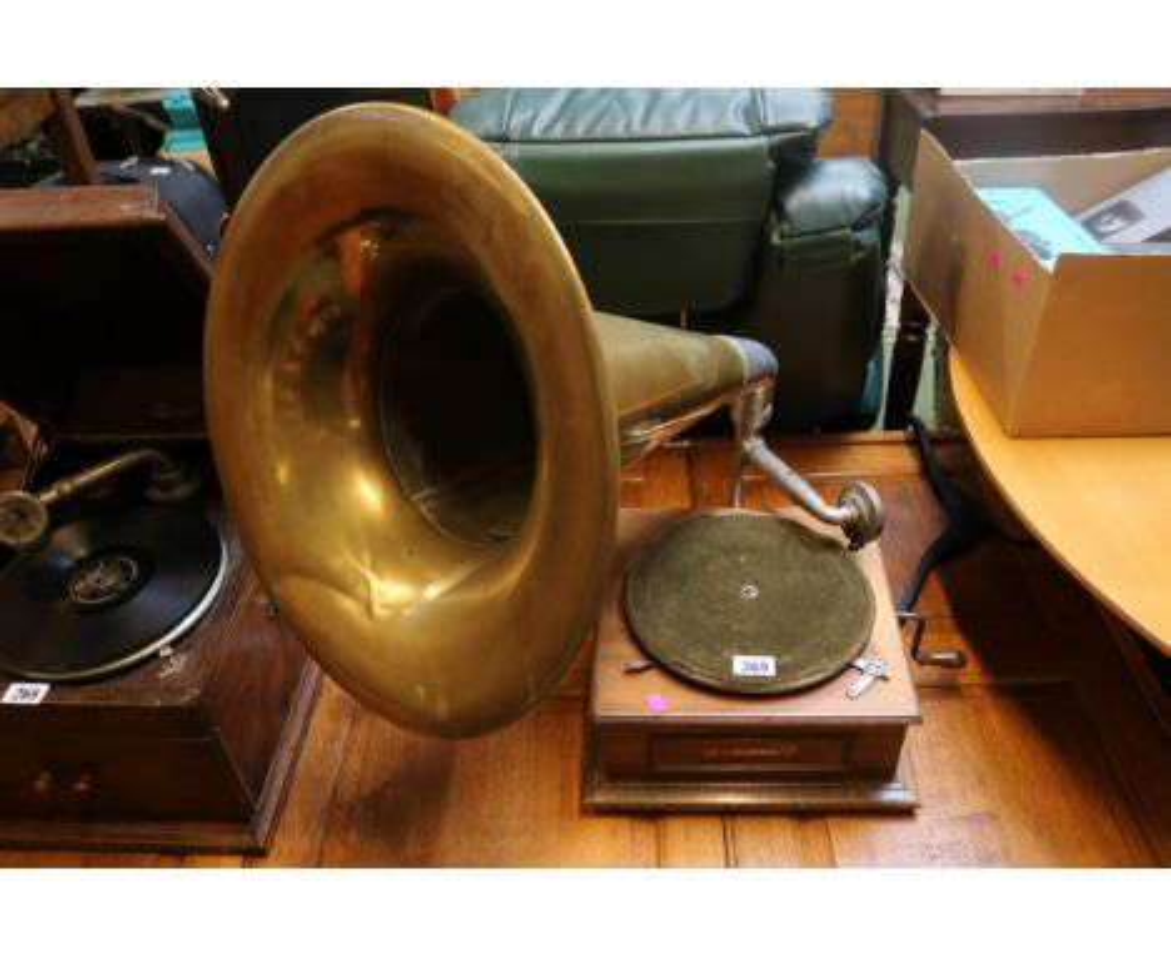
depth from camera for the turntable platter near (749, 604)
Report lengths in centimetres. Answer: That's 139.7 cm.
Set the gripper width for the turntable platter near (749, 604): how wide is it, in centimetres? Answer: Approximately 25.0 cm.
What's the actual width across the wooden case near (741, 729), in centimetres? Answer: Just about 31.0 cm.
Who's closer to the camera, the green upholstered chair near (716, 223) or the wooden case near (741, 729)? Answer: The wooden case is closer to the camera.
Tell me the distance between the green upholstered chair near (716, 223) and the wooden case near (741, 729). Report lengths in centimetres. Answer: Best guess: 59.9 cm.
